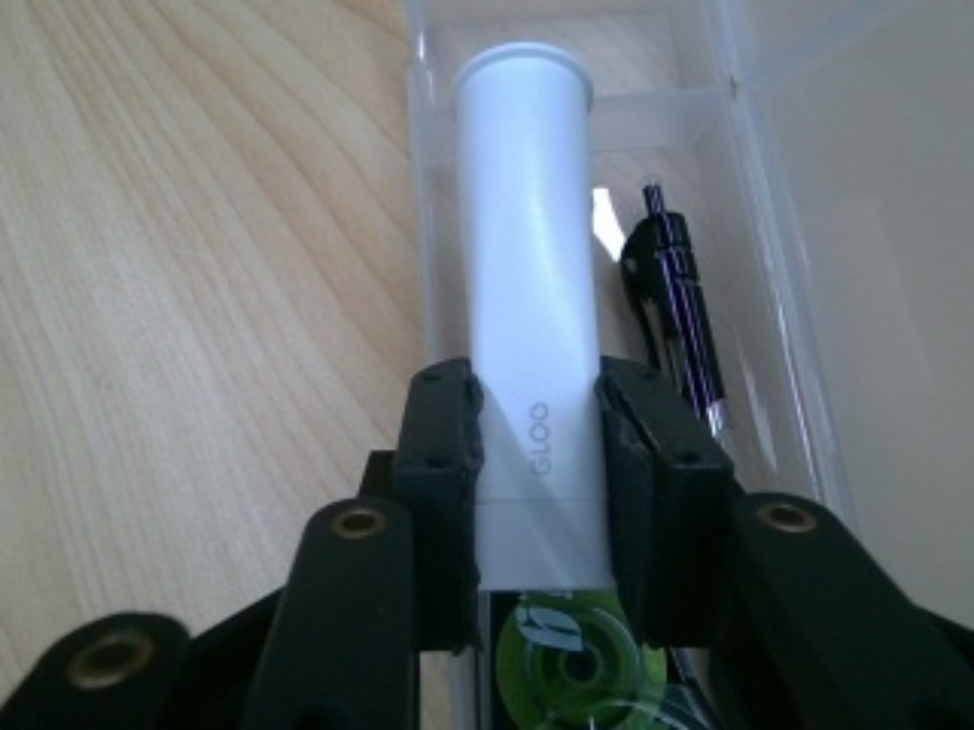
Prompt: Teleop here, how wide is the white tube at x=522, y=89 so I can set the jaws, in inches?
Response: 0.8 in

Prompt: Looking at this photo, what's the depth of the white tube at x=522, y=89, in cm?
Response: 11.6 cm

